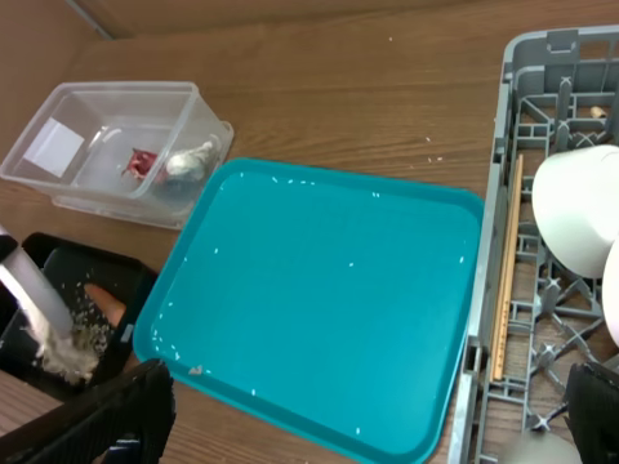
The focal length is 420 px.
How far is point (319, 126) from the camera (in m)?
0.615
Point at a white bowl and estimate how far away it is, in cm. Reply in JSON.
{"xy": [593, 188], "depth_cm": 32.5}
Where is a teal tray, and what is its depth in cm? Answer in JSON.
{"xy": [303, 317], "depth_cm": 48.8}
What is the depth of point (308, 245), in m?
0.528
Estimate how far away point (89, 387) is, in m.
0.534
